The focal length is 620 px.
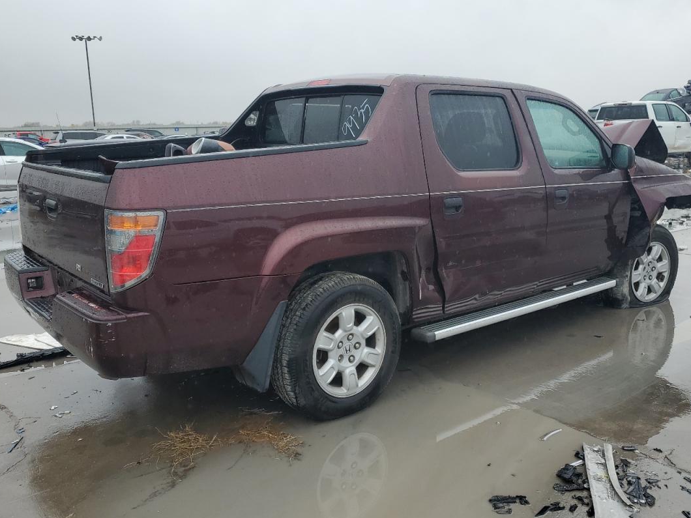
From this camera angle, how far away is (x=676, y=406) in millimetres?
3459

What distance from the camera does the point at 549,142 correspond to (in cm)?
434

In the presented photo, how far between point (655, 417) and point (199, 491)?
2402 mm

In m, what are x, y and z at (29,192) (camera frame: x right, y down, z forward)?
(-1.86, -0.39, 3.69)

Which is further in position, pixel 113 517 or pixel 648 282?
pixel 648 282

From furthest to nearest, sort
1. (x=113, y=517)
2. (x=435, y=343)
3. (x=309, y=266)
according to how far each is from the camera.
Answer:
(x=435, y=343) → (x=309, y=266) → (x=113, y=517)

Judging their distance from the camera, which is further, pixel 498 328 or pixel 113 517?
pixel 498 328

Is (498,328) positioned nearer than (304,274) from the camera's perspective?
No

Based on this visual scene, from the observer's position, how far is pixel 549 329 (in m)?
4.86

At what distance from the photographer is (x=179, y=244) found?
2.75m

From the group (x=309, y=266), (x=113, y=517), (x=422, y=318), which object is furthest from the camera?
(x=422, y=318)

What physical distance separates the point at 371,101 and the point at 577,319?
2700 mm

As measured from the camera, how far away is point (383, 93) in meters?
3.56

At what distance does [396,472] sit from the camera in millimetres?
2863

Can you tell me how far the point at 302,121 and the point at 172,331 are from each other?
193cm

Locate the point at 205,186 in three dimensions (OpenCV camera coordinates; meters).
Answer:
(-0.64, -0.33, 2.81)

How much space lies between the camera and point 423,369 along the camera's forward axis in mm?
4094

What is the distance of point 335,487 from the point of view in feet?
9.07

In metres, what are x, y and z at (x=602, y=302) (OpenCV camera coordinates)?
(2.28, 0.39, 5.39)

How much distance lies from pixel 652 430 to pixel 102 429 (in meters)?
2.91

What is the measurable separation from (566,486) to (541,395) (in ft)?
3.20

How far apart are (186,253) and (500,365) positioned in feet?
7.66

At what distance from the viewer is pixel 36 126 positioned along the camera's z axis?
208ft
